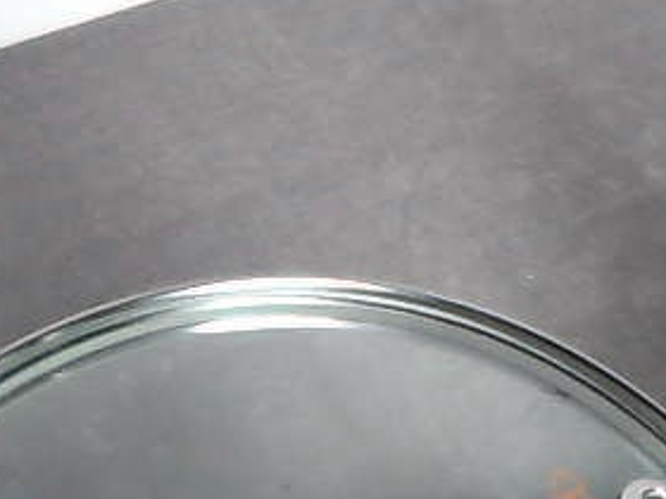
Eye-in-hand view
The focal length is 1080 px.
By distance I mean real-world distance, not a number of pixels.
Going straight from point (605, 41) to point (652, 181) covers 10 centimeters.
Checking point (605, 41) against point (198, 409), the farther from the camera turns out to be point (605, 41).
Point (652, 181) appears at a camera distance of 55 centimeters.
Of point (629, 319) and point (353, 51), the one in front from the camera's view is point (629, 319).
